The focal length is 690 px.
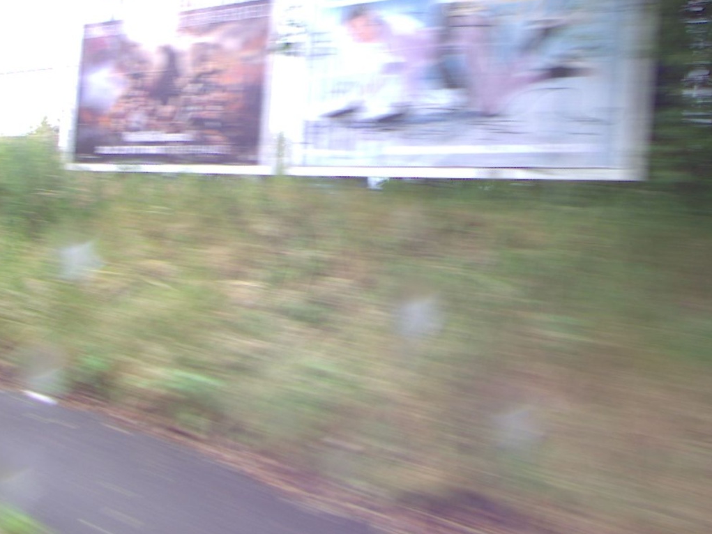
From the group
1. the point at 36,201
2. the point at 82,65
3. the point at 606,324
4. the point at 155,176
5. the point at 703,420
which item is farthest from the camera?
the point at 82,65

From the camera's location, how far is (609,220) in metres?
6.11

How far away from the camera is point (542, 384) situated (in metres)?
4.90

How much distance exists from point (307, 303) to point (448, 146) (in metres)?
2.54

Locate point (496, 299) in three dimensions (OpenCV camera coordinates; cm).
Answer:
(102, 23, 523)

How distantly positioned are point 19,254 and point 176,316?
9.21 ft

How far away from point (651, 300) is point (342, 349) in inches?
89.2

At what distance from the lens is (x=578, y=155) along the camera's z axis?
6.90 metres

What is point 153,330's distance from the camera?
558cm

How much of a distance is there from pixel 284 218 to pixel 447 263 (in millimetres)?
2028

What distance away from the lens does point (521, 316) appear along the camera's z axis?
504 centimetres

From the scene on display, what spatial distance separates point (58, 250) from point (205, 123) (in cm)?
281

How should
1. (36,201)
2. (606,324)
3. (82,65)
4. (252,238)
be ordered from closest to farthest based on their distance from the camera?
(606,324)
(252,238)
(36,201)
(82,65)

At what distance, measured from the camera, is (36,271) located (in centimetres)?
632

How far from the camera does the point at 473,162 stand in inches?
289

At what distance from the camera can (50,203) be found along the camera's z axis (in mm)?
8003

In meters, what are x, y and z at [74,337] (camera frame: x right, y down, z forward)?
(-2.34, 0.56, 5.52)

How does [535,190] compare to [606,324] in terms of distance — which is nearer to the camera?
[606,324]

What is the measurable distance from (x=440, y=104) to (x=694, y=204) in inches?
103

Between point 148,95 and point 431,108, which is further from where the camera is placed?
point 148,95

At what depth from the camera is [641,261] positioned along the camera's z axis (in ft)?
19.3

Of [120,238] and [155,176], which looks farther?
[155,176]

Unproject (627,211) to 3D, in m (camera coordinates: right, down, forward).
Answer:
(2.55, -0.51, 6.82)
